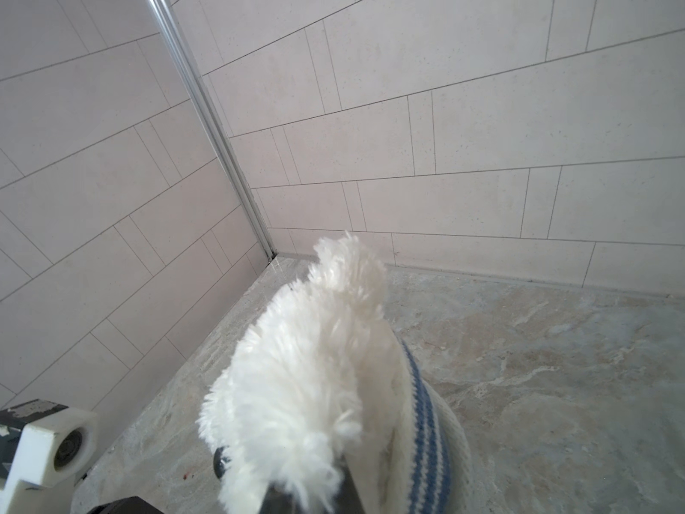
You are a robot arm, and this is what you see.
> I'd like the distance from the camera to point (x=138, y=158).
about 22.7 in
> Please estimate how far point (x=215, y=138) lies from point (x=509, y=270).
about 28.6 in
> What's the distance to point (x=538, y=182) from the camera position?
about 20.0 in
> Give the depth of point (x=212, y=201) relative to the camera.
about 29.0 in
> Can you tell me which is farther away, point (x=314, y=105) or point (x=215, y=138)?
point (x=215, y=138)
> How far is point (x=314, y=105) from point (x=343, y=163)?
about 4.8 in
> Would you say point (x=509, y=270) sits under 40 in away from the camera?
yep
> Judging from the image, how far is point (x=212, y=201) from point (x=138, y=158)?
about 7.6 in
